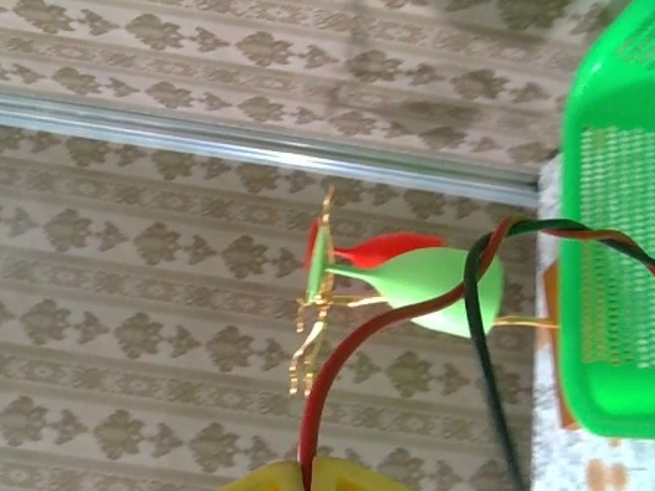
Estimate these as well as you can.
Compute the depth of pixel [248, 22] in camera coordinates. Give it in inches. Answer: 26.2
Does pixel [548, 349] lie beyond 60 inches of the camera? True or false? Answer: False
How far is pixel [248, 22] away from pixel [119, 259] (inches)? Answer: 15.7
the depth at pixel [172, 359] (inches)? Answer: 32.2
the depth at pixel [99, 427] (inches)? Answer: 30.7
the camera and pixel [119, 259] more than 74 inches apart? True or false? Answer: False
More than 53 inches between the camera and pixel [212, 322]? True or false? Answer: False
